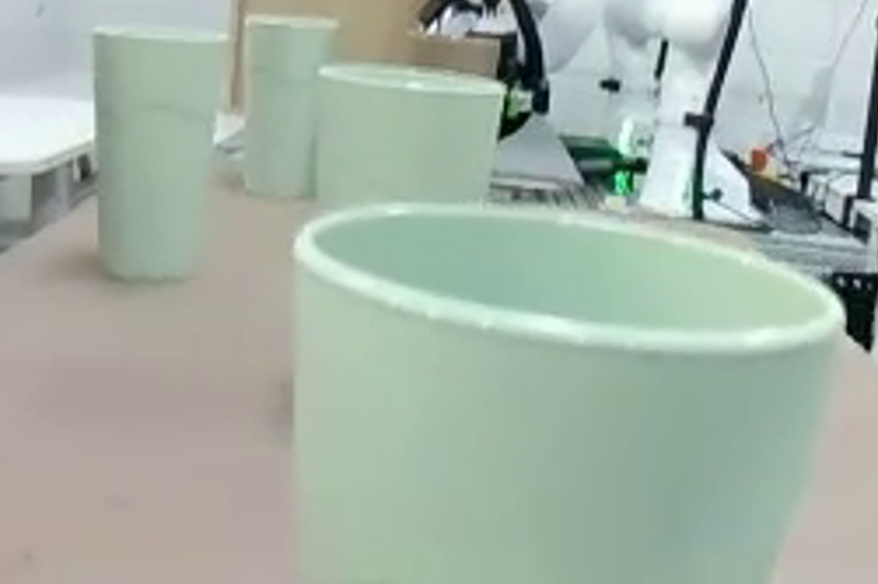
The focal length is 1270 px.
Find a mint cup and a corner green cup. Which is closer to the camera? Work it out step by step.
Mint cup: at (561, 410), depth ≈ 16.8 cm
Corner green cup: at (404, 134), depth ≈ 54.7 cm
Depths: 16.8 < 54.7
Answer: mint cup
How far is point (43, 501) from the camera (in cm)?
47.9
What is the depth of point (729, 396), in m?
0.170
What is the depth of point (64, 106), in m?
1.743
